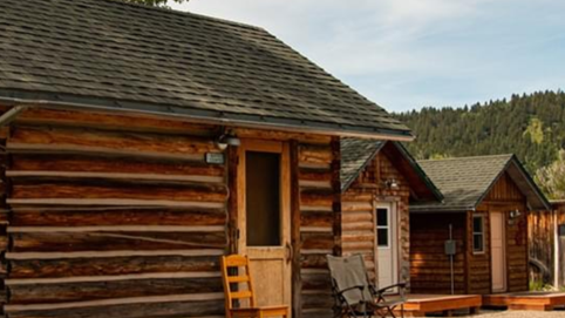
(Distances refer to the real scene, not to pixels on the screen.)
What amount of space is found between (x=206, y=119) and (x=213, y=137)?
30.8 inches

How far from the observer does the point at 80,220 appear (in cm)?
1093

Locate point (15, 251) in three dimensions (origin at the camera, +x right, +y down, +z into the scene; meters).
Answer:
(-2.56, 0.89, 10.36)

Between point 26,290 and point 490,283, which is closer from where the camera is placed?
point 26,290

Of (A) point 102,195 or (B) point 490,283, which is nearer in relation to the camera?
(A) point 102,195

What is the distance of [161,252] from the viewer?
1167 cm

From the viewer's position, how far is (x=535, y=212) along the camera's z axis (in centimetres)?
3544

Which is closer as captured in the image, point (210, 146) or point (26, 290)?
point (26, 290)

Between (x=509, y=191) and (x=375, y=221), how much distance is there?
5.28 meters

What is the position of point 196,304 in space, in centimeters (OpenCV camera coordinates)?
(-96, 161, 1199)

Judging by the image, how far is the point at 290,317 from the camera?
1310cm

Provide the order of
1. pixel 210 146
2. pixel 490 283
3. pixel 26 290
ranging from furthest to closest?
1. pixel 490 283
2. pixel 210 146
3. pixel 26 290

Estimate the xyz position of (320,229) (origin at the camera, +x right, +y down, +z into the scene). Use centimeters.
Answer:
(48, 88, 1356)

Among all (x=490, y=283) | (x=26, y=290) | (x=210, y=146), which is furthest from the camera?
(x=490, y=283)

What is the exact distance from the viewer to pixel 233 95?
41.3 feet

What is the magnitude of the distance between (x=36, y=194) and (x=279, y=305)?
3646 millimetres

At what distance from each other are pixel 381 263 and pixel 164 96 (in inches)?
557

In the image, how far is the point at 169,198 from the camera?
465 inches

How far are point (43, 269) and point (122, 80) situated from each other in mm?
2198

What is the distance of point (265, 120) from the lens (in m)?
12.3

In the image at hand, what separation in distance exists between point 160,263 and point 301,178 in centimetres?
244

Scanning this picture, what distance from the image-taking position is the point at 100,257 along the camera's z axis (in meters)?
11.1

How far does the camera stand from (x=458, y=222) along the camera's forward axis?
26.9m
